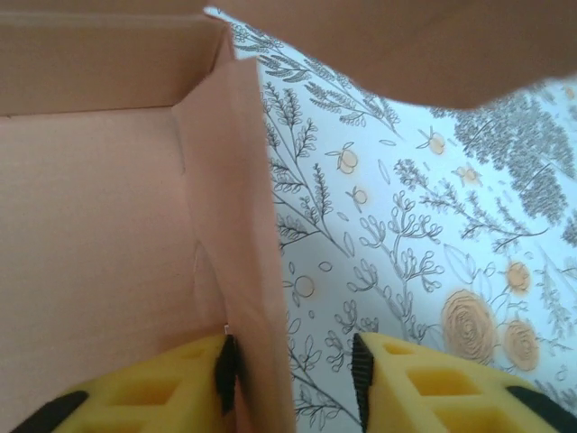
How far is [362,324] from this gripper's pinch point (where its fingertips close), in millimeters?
71

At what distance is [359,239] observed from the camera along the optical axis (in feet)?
0.548

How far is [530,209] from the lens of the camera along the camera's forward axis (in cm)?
23.4

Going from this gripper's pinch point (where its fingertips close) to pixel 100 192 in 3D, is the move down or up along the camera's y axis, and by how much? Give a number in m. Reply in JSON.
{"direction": "up", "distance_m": 0.044}

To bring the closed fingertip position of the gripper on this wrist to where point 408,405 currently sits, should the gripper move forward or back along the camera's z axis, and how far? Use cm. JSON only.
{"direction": "back", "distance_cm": 3.6}

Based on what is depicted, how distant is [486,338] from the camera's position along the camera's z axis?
0.185 meters

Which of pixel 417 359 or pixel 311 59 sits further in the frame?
pixel 311 59

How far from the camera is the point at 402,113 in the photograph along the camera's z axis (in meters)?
0.205

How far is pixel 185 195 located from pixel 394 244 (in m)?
0.104

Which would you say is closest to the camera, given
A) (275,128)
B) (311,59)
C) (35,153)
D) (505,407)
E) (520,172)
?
(505,407)

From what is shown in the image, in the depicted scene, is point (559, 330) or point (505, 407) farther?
point (559, 330)

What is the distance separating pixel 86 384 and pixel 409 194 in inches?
6.55

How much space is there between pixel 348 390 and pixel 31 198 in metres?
0.135

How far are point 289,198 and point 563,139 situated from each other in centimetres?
25.5

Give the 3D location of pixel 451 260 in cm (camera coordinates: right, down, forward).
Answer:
(8.6, 2.4, 18.9)

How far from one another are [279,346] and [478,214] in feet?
0.587

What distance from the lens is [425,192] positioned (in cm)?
19.5

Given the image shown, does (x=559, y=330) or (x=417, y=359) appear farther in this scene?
(x=559, y=330)

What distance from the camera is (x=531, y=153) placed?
25.3 centimetres

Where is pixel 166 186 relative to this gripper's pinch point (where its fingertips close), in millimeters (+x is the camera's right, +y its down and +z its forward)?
(-47, -47, 35)

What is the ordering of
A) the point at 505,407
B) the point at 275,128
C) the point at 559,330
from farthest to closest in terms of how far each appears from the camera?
the point at 559,330 > the point at 275,128 > the point at 505,407

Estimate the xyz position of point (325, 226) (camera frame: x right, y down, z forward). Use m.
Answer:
(0.015, 0.005, 0.161)

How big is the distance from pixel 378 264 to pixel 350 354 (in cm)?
4.3

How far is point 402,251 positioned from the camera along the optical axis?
0.579ft

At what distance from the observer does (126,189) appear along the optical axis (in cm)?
12.4

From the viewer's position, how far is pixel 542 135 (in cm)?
26.6

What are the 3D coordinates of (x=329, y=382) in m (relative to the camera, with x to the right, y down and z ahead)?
(0.016, 0.067, 0.142)
